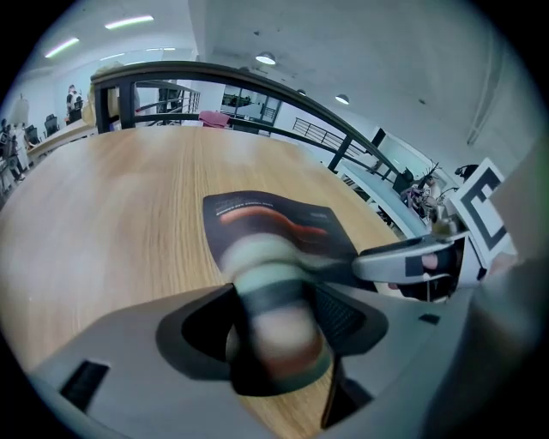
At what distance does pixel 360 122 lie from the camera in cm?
377.4

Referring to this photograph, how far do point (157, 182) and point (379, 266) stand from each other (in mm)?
298

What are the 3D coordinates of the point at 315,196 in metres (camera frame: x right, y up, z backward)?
(0.089, 0.049, -0.270)

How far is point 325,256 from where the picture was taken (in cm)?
15.4

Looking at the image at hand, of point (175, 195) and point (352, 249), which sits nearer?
point (175, 195)

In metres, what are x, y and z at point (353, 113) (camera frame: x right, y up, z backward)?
(3.192, 4.246, -3.815)

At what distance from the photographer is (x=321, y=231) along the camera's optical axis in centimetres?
19.0

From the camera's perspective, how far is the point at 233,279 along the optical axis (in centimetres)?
10.0

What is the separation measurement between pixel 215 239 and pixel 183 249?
0.110 feet

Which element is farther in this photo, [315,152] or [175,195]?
[315,152]

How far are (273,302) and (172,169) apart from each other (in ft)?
0.810

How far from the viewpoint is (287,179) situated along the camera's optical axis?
0.926 feet

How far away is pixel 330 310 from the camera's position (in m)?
0.064

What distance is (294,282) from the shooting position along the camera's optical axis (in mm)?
103

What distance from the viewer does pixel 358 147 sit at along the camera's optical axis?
409.8cm

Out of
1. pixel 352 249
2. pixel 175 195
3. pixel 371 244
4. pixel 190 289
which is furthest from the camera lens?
pixel 371 244

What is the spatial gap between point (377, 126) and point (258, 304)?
610.9cm

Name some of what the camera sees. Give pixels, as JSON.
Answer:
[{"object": "black railing", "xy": [282, 88]}]
